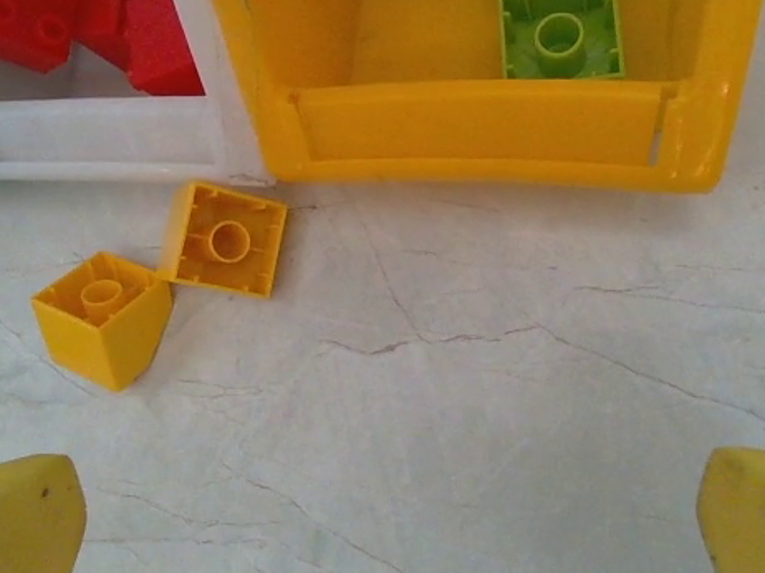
In the image, the sideways direction away from the lime green lego at x=560, y=24 for the gripper is left.
The white container at x=75, y=123 is, relative to the gripper in this image, on the left.
Along the image's vertical axis, the lime green lego at x=560, y=24 is displaced from the white container at x=75, y=123 in this direction: up.
